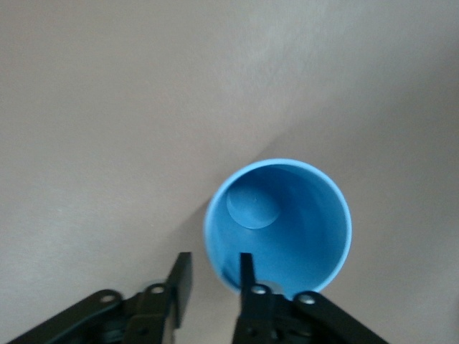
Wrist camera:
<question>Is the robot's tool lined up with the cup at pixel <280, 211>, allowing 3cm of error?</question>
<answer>no</answer>
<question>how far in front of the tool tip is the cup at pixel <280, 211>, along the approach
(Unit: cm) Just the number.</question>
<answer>8.6</answer>
